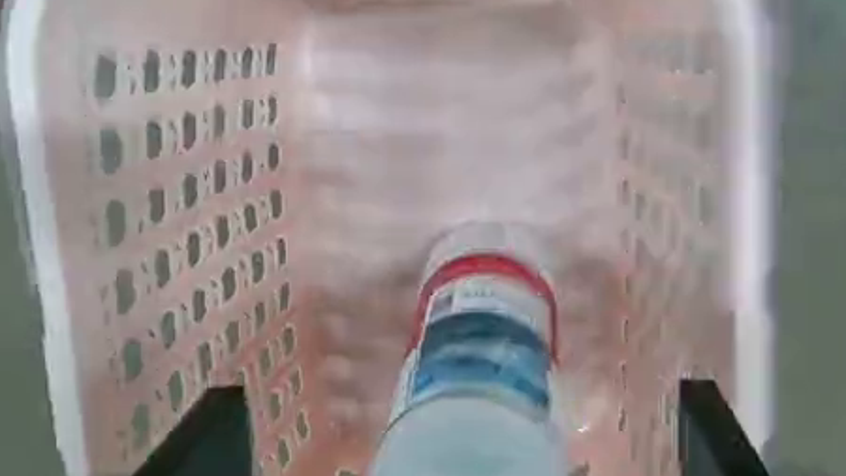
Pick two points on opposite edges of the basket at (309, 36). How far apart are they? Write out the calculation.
Real size ≈ 19.2 cm
Edge pixels: (19, 190), (769, 190)
Apparent size = 769 − 19 = 750 px
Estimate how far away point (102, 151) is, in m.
0.210
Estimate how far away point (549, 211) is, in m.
0.341
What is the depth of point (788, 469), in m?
0.383
